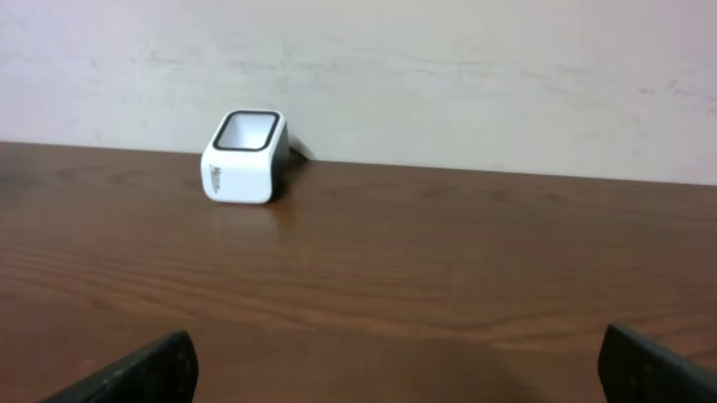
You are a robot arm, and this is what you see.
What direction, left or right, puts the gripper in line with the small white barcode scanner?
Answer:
Left
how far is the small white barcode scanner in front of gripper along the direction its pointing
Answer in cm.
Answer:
39.0 cm
